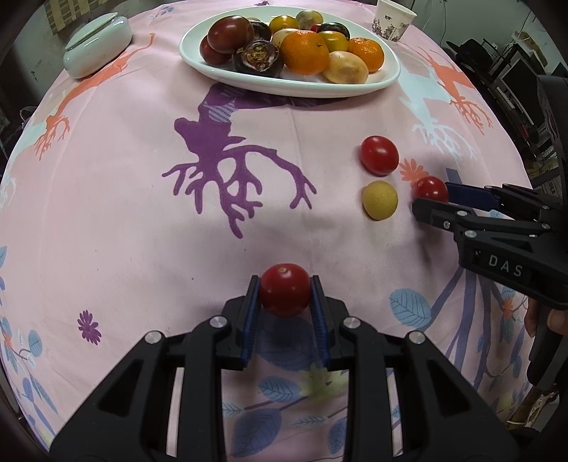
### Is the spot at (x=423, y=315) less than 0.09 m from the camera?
No

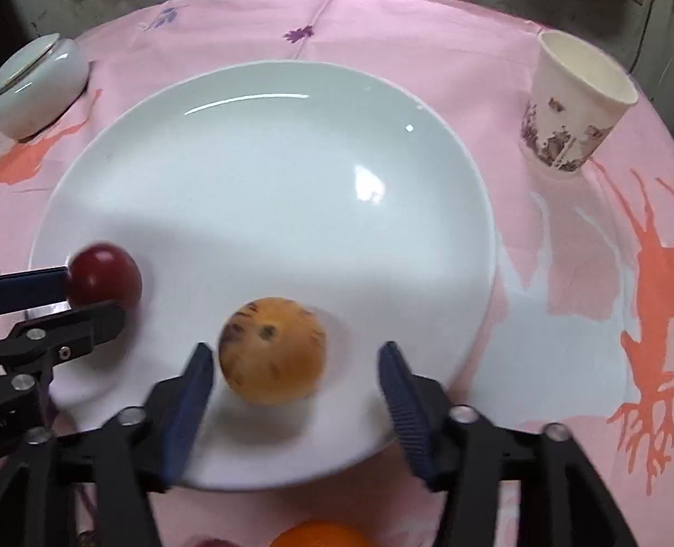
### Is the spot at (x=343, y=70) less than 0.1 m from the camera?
No

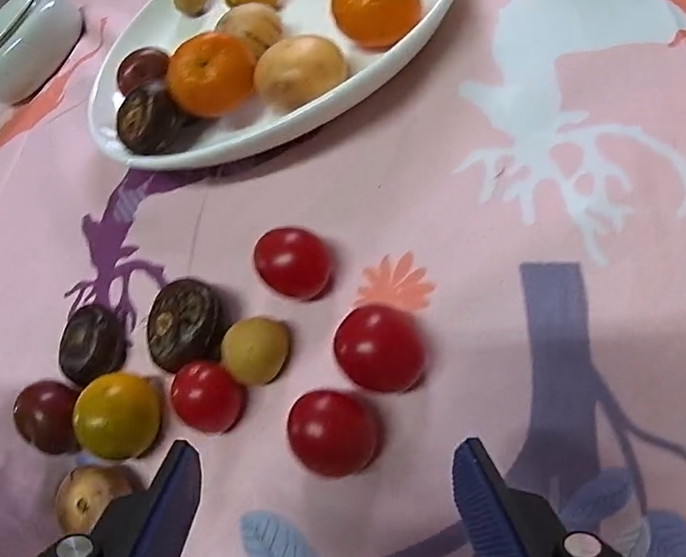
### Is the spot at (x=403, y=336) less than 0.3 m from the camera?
Yes

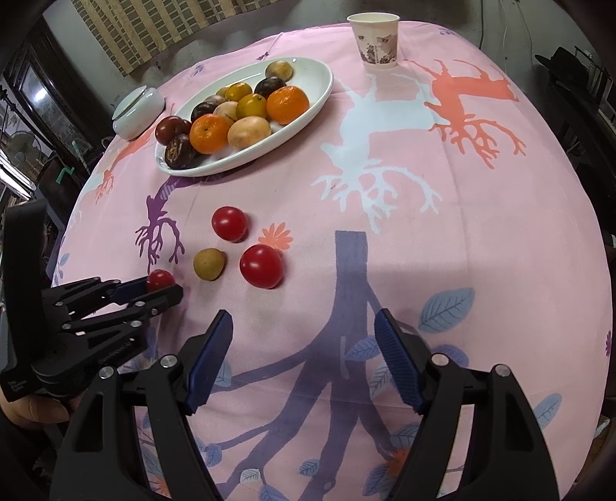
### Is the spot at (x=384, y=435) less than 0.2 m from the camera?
Yes

